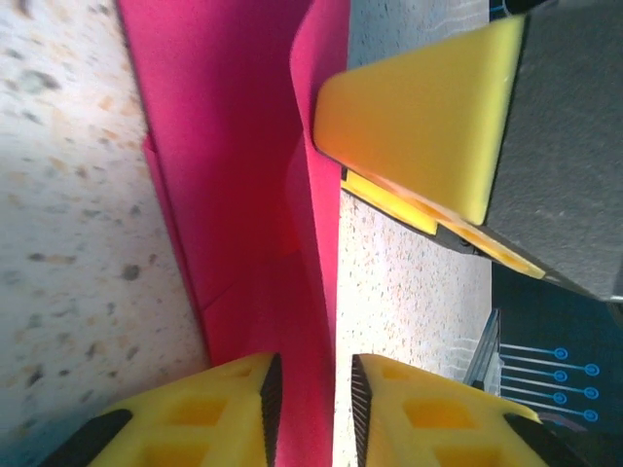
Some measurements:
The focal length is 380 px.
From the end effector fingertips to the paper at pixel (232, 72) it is 77 mm.
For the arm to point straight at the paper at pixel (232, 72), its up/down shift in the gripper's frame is 66 mm up.
